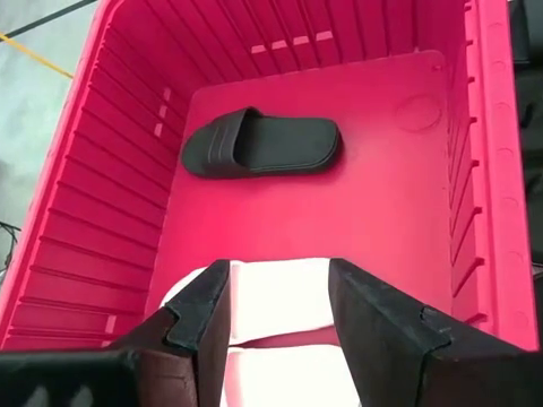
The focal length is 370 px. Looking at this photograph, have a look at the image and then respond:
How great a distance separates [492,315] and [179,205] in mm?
437

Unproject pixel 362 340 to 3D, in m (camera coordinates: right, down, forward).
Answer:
(0.020, 0.031, 0.083)

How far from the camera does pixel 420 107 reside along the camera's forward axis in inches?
18.56

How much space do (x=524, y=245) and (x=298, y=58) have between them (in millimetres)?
409

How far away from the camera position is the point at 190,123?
597mm

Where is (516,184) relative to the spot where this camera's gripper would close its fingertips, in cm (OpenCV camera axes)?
(13.7, -3.1, 10.7)

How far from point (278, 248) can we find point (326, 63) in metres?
0.275

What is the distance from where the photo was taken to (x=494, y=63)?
24.3 cm

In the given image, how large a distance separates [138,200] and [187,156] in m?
0.100

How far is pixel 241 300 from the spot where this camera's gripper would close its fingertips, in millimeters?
340

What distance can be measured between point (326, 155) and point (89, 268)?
0.321 meters

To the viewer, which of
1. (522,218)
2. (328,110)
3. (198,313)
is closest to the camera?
(198,313)

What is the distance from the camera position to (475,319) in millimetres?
223

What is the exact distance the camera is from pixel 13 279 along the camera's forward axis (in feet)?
1.141

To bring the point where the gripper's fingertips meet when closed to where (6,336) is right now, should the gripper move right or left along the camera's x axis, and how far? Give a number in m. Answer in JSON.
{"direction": "left", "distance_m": 0.262}

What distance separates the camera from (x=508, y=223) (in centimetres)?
21.2

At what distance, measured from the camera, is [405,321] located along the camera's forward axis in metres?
0.068

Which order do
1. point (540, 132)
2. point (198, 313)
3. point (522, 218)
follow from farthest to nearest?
point (540, 132) → point (522, 218) → point (198, 313)

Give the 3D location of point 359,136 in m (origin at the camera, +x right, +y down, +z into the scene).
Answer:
(0.113, -0.088, 0.487)

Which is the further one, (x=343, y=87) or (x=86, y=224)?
(x=343, y=87)

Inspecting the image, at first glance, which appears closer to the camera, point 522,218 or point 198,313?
point 198,313

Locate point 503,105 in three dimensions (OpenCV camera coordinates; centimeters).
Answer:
(14.2, -6.0, 23.3)

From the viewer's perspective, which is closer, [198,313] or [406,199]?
[198,313]

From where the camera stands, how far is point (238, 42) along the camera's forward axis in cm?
50.9

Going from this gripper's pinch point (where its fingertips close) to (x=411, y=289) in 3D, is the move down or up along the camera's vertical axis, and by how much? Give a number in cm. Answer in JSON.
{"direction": "down", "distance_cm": 7.3}

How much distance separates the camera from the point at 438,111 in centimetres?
46.2

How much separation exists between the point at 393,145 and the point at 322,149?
0.283 ft
